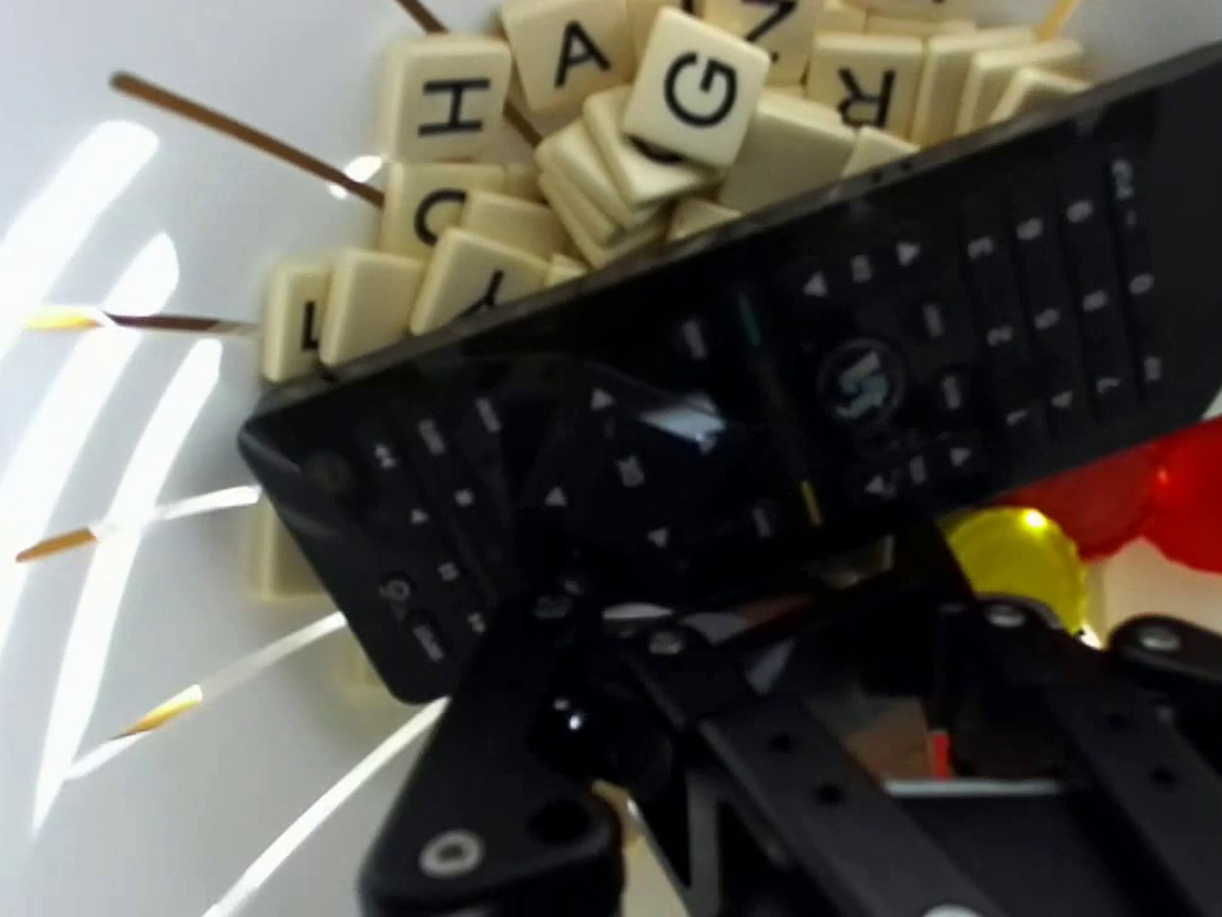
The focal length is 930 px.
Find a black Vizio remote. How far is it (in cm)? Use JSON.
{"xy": [1024, 301], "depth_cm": 13.9}
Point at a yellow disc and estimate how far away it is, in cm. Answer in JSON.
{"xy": [1012, 545], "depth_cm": 16.3}
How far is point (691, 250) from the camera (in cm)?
13.5
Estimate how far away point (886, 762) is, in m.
0.09
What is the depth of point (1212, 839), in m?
0.08
